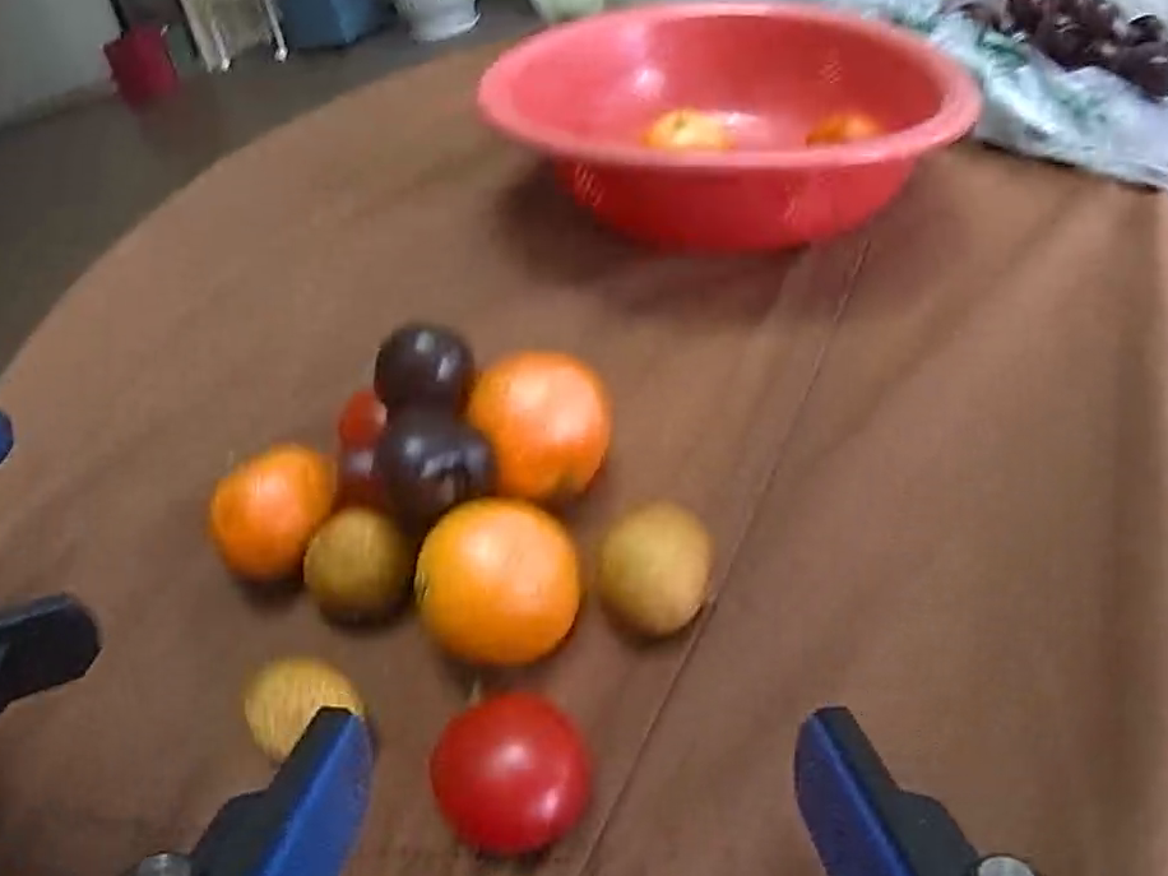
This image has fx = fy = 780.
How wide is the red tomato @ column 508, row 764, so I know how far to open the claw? approx. 30 mm
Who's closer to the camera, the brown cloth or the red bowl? the brown cloth
